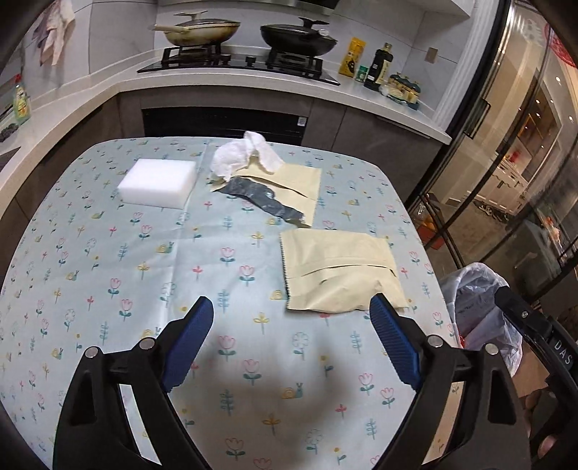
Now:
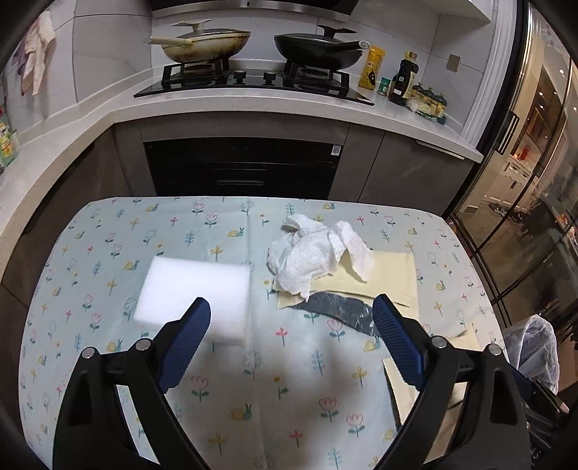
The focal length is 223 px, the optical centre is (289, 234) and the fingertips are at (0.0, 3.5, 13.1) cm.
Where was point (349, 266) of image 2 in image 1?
[258, 162]
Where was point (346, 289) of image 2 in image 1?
[254, 175]
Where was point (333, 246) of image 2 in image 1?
[246, 146]
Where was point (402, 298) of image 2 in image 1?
[302, 190]
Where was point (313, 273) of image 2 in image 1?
[233, 165]
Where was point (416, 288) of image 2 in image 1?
[317, 188]
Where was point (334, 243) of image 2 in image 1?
[247, 144]
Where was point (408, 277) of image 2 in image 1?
[312, 180]
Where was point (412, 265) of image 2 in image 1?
[318, 175]
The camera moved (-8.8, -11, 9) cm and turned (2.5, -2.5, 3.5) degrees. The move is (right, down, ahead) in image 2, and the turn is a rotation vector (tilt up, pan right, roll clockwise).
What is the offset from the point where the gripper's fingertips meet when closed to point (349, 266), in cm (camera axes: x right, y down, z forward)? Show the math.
Same point in image 1: (258, 162)
Lens distortion: small
Corrected for the turn = (258, 162) rotated by (-2.5, 2.5, -3.5) degrees = (264, 175)
Disparity in y = 175 - 266 = -91 px
Pixels from centre = 175 - 234 = -59 px
Depth = (focal length * move down - pixels from centre * move ahead) / disparity = (223 * (-11) - (-59) * 9) / (-91) = (-2453 - (-531)) / (-91) = -1922 / (-91) = 21.1 cm
Right of the camera = (x - centre x) * depth / focal length = (349 - 289) * 21.1 / 223 = 5.7 cm
Down from the camera = (y - centre y) * depth / focal length = (266 - 234) * 21.1 / 223 = 3.0 cm
From the fingertips = (right, down, depth) - fingertips = (5.7, 3.0, 21.1) - (0.0, 3.5, 13.1) = (5.7, -0.5, 8.0) cm
Between the fingers? no
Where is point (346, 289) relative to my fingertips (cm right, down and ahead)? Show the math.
Same point in image 1: (254, 175)
Lens distortion: small
Corrected for the turn = (254, 175) rotated by (-2.5, 2.5, -3.5) degrees = (261, 188)
Disparity in y = 188 - 289 = -101 px
Pixels from centre = 188 - 234 = -46 px
Depth = (focal length * move down - pixels from centre * move ahead) / disparity = (223 * (-11) - (-46) * 9) / (-101) = (-2453 - (-414)) / (-101) = -2039 / (-101) = 20.2 cm
Right of the camera ~ 5.4 cm
Down from the camera ~ 5.2 cm
From the fingertips = (right, down, depth) - fingertips = (5.4, 5.2, 20.2) - (0.0, 3.5, 13.1) = (5.4, 1.7, 7.1) cm
Between the fingers? no
